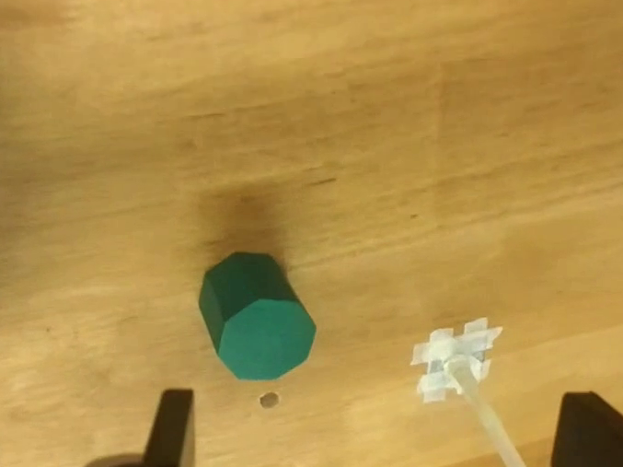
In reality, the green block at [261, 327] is 4 cm wide.
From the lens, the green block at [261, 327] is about 25 cm away.
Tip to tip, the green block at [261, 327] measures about 5 cm.
